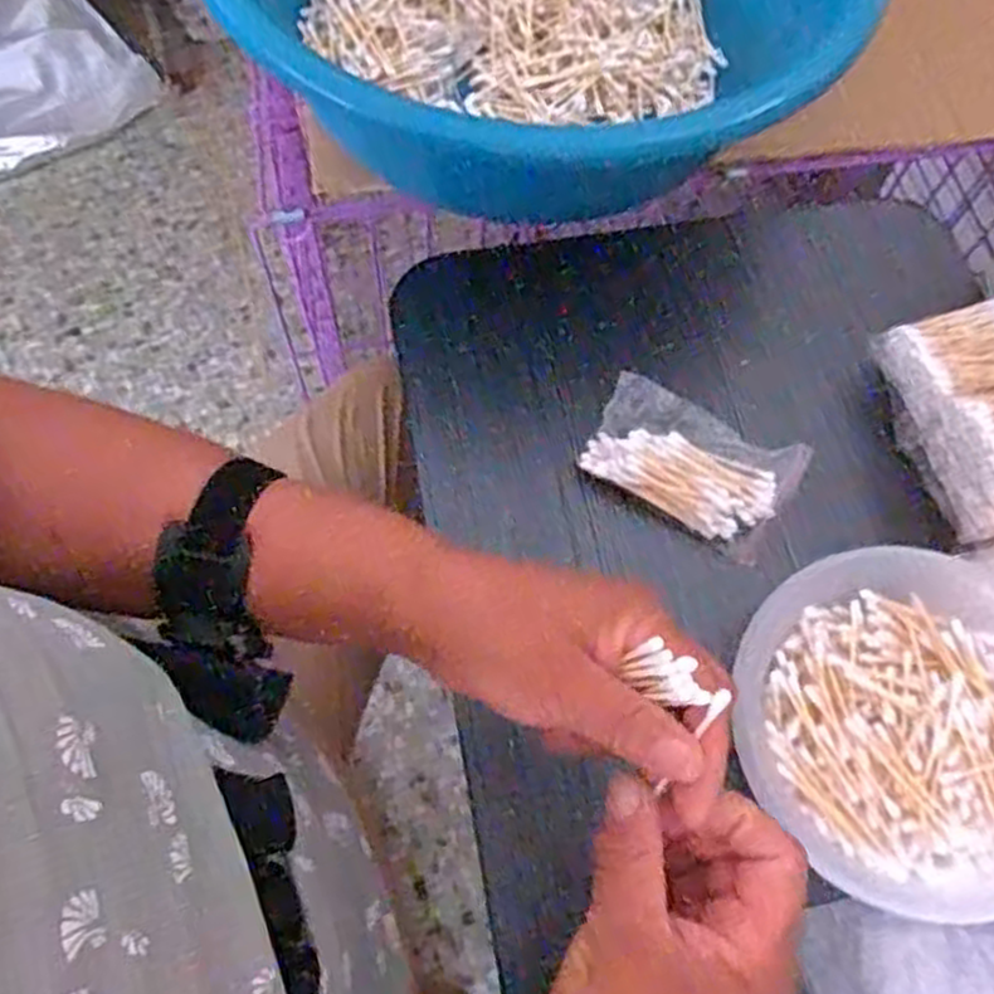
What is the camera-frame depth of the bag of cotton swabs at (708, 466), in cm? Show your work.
Opposite edges: (603, 410), (787, 503)
Actual size parallel to the image plane ≈ 12.0 cm
Size in the image = √((787 - 603)² + (503 - 410)²) = 206 px
Focal length ≈ 910 px
Depth = focal length × actual size / size in the image = 910 × 12.0 / 206 = 53.0 cm
